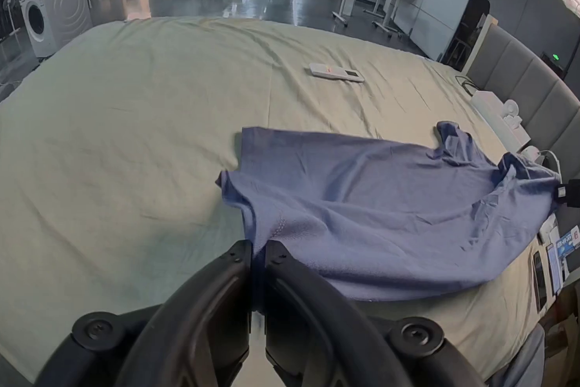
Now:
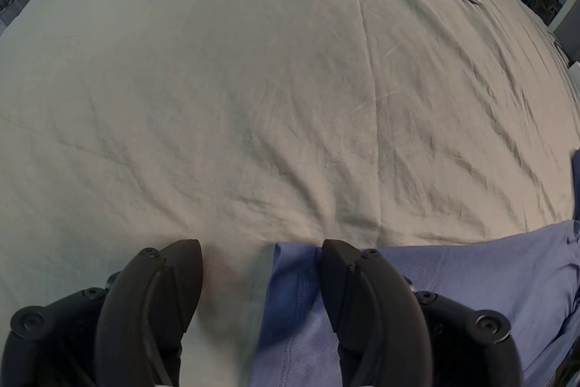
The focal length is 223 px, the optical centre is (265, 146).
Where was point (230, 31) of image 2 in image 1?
[210, 120]
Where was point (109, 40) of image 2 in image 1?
[148, 116]
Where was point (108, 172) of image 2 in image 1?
[161, 171]
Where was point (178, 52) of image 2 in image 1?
[188, 127]
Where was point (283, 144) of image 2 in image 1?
[231, 160]
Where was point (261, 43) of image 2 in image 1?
[223, 125]
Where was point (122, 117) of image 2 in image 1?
[165, 151]
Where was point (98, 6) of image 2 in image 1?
[131, 93]
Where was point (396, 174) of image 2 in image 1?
[274, 169]
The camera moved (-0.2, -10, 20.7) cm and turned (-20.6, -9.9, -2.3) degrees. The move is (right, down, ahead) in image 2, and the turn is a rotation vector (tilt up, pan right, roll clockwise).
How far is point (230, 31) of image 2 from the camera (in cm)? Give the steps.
In image 1: (210, 120)
Lens distortion: too large to triangulate
Depth ≈ 15.5 cm
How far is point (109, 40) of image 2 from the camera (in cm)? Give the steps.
In image 1: (148, 116)
Lens distortion: too large to triangulate
Depth ≈ 16.3 cm
